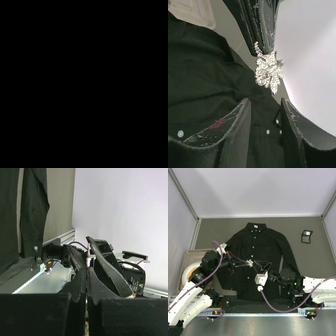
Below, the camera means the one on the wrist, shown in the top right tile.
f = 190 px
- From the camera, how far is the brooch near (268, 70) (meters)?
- 0.135 meters.
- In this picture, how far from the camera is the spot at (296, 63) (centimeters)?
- 78.8 centimeters.
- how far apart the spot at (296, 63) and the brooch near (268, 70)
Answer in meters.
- 0.681 meters.
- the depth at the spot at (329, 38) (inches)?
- 27.9 inches.
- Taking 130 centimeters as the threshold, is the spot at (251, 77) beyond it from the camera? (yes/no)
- No.
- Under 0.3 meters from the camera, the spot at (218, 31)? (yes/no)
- No.
